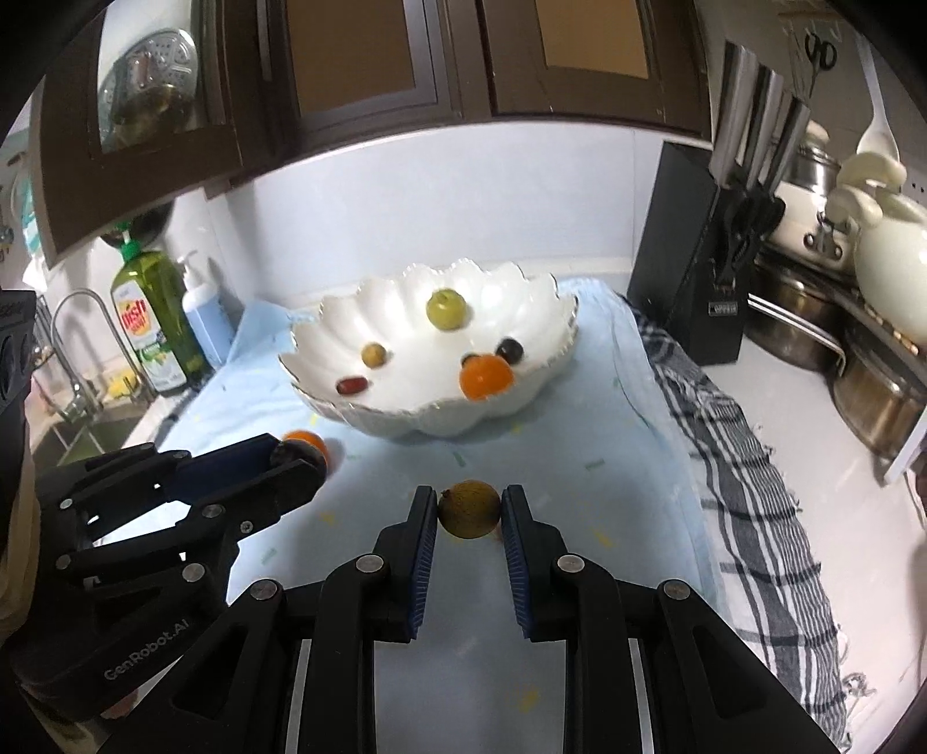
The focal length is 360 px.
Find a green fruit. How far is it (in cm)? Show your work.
Location: (445, 309)
Endpoints: (431, 294), (463, 326)
Apparent span = √((463 - 431)² + (326 - 294)²) = 45 px
True span ≈ 5.2 cm
Depth = focal length × true span / apparent span = 360 × 5.2 / 45 = 41.6 cm
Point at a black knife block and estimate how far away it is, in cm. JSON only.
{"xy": [701, 256], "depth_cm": 26.5}
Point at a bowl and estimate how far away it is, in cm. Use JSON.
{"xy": [545, 325], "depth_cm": 34.0}
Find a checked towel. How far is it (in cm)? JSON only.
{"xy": [747, 464], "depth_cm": 22.5}
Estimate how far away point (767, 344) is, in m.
0.334
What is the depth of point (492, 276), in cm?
41.5
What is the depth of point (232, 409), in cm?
36.0
